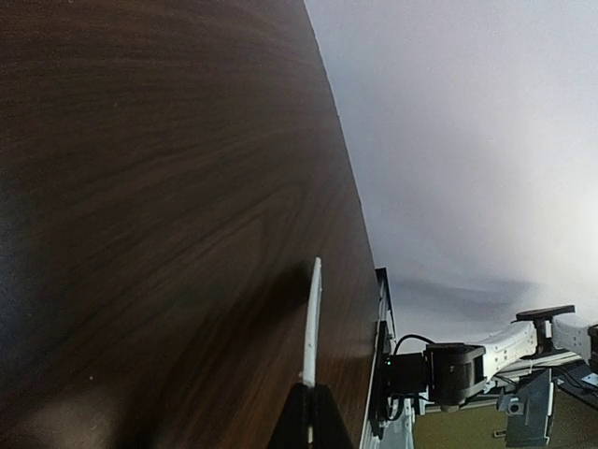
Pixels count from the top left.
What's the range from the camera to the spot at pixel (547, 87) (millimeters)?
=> 388 mm.
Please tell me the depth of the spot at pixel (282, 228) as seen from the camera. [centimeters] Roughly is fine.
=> 20 cm.
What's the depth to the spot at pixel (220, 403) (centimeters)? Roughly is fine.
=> 11 cm.
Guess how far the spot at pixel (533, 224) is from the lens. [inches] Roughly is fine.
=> 19 in.
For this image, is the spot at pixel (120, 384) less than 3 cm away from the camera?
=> No.
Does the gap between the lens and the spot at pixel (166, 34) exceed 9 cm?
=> Yes.
